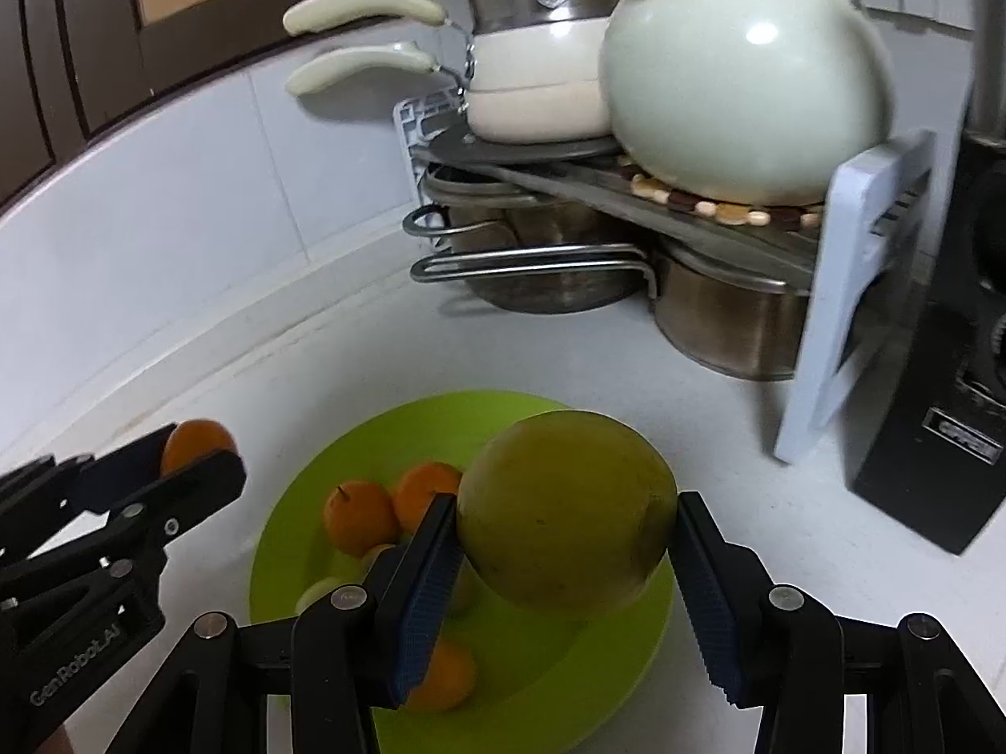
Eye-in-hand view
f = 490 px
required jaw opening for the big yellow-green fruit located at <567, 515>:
0.047 metres
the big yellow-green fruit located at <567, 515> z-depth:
0.091 metres
